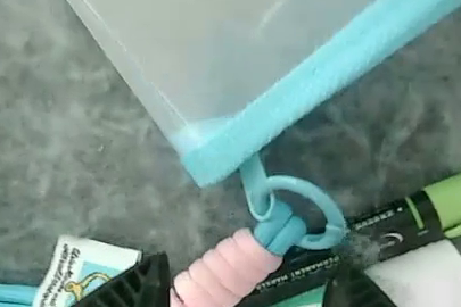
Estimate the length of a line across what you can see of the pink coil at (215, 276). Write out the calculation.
Real span ≈ 1.7 cm
Opposite edges: (200, 258), (237, 303)
Span in the image = sqrt((237 - 200)^2 + (303 - 258)^2) = 58 px
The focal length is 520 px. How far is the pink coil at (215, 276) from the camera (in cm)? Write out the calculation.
Distance from the camera = focal length * real span / span in the image = 520 * 1.7 / 58 = 15.2 cm
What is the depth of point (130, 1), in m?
0.152
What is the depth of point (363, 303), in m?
0.111
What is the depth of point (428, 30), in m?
0.139
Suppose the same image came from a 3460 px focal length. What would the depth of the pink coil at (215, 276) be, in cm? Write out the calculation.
Distance from the camera = focal length * real span / span in the image = 3460 * 1.7 / 58 = 101.4 cm
